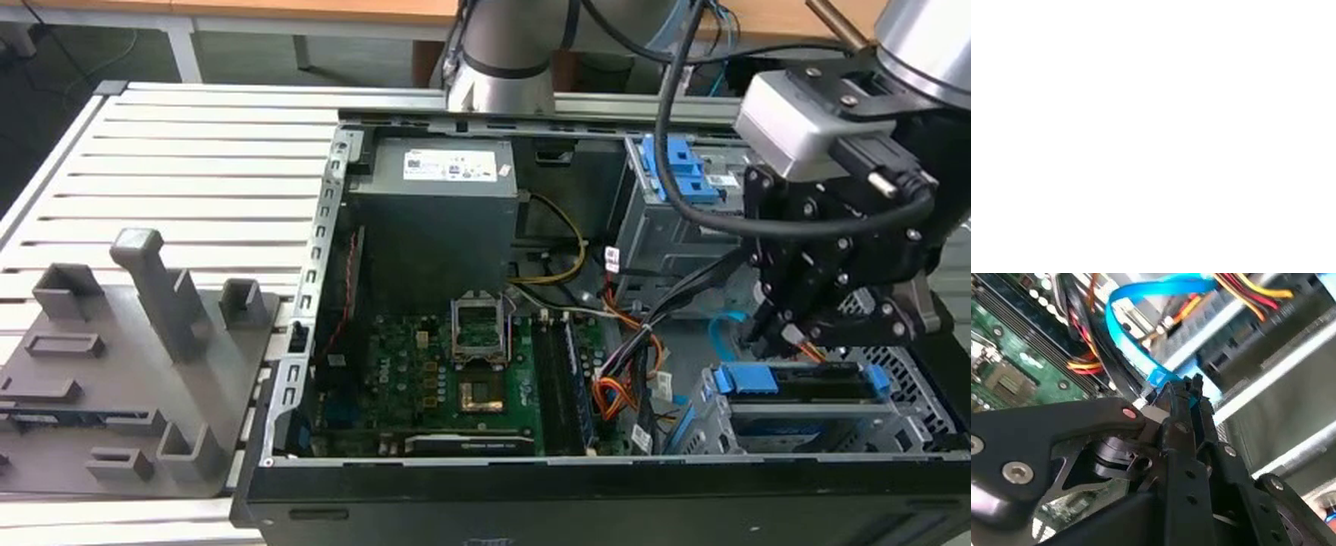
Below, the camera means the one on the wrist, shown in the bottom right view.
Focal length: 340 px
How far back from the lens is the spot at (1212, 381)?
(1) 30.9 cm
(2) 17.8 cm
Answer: (2) 17.8 cm
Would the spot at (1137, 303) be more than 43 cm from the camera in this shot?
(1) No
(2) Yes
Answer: (1) No
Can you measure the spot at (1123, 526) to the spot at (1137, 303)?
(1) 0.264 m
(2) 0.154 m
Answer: (1) 0.264 m
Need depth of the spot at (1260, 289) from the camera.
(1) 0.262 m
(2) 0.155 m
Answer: (2) 0.155 m
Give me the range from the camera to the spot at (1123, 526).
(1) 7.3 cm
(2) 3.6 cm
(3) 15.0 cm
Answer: (1) 7.3 cm
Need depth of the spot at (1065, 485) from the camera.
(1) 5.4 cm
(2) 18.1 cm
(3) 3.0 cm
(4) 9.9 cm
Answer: (4) 9.9 cm
